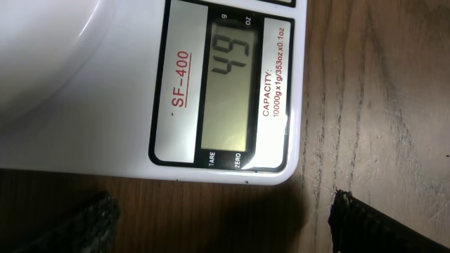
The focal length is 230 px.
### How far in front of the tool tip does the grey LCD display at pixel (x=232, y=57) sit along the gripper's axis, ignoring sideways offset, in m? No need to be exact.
0.03 m

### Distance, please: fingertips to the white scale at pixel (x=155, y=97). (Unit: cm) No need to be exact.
5 cm

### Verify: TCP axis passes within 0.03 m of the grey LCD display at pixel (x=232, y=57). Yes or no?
no

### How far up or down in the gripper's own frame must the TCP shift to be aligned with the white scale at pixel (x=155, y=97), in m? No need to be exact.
up 0.04 m

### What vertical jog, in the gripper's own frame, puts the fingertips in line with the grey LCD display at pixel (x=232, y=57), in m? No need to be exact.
up 0.06 m

